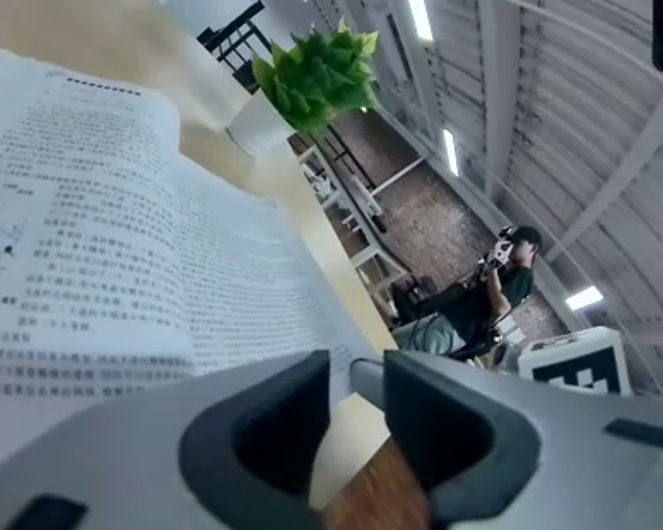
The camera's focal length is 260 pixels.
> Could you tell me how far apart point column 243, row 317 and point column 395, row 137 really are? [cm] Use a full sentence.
The distance of point column 243, row 317 from point column 395, row 137 is about 473.3 centimetres.
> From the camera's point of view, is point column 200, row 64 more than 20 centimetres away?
Yes.
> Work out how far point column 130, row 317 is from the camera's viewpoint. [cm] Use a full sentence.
In this image, the depth of point column 130, row 317 is roughly 8.9 centimetres.
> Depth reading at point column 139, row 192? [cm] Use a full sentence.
The distance between the lens and point column 139, row 192 is 12.5 centimetres.
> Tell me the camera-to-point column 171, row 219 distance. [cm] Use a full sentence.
The z-distance from the camera to point column 171, row 219 is 14.0 centimetres.
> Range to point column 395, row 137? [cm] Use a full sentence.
The camera sees point column 395, row 137 at a depth of 415.5 centimetres.
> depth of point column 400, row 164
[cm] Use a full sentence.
Point column 400, row 164 lies at roughly 414.6 centimetres from the camera.
